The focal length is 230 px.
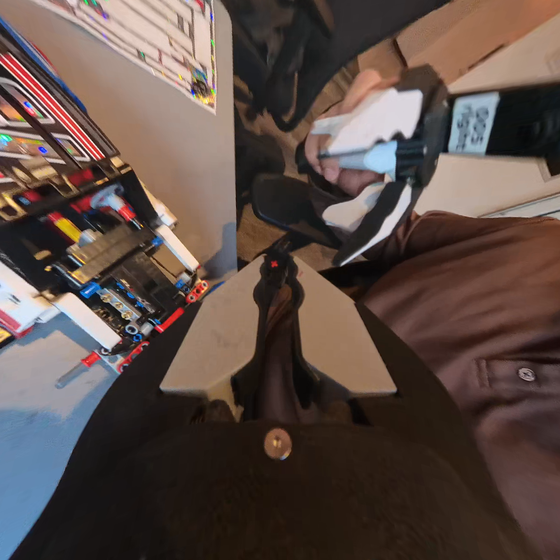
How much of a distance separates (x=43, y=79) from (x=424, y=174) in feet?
0.83

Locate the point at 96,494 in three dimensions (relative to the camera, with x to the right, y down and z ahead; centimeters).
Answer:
(-3.4, 3.9, 4.3)

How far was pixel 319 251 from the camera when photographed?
159.2 cm

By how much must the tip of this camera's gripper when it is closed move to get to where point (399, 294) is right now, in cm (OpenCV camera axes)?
(15.3, 3.4, 14.8)

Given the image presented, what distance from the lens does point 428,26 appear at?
176.80 inches

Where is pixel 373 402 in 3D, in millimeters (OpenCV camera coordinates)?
(24, 32, 62)

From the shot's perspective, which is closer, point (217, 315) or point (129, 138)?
point (217, 315)

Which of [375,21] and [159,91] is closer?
[159,91]

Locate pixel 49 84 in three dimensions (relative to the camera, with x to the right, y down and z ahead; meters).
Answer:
(-0.118, -0.101, 0.121)

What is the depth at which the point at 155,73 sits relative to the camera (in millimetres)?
242

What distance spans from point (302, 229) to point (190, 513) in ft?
1.10

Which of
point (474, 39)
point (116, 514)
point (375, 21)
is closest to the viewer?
point (116, 514)

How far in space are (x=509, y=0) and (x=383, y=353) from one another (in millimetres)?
7055

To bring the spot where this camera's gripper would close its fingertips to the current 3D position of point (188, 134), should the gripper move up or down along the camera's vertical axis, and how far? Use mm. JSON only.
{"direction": "up", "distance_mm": 144}

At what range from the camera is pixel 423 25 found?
14.736ft

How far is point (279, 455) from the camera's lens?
0.173 feet

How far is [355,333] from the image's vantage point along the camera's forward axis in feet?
0.27

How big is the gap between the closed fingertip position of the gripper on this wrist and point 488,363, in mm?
242

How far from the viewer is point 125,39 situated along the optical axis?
226 mm

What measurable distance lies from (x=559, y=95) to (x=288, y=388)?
33.2 centimetres

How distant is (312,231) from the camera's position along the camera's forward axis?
36.6 centimetres

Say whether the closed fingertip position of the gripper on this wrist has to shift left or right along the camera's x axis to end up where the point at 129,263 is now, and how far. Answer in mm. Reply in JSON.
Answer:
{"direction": "left", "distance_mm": 93}

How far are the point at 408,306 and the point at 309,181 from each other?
0.21m

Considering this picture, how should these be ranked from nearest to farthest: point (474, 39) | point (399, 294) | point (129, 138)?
point (129, 138)
point (399, 294)
point (474, 39)

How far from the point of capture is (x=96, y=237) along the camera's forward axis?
14.2cm

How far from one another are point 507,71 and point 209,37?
2.85m

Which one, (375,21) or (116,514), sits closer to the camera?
(116,514)
